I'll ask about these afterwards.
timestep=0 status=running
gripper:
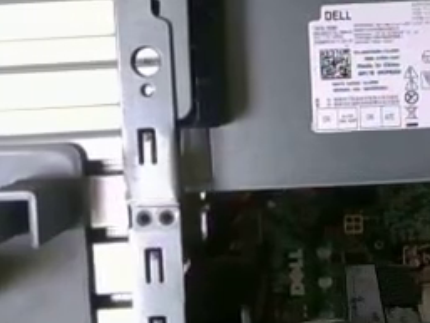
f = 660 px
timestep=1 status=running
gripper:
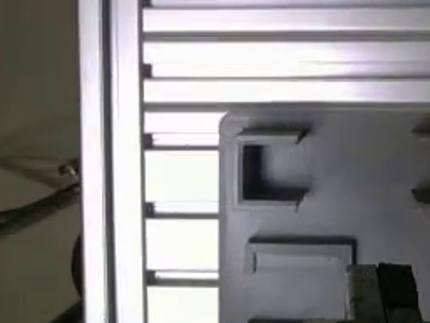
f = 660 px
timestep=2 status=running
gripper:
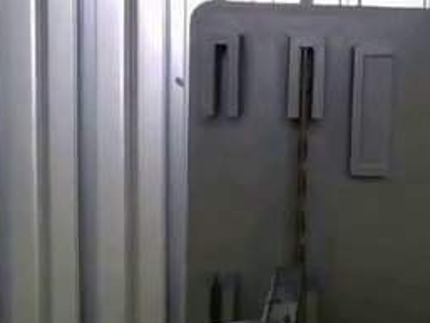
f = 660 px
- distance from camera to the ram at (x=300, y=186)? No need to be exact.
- 299 millimeters
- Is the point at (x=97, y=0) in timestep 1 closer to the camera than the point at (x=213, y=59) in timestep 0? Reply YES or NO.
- NO
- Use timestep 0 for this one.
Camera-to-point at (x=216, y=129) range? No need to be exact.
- 225 millimeters
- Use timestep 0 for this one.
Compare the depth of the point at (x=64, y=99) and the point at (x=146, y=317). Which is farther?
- the point at (x=64, y=99)
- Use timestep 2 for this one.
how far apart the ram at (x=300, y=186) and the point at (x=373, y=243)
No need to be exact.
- 43 millimeters
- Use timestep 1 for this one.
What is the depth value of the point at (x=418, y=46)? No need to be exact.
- 349 millimeters
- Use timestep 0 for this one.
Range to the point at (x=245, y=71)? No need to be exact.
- 221 millimeters
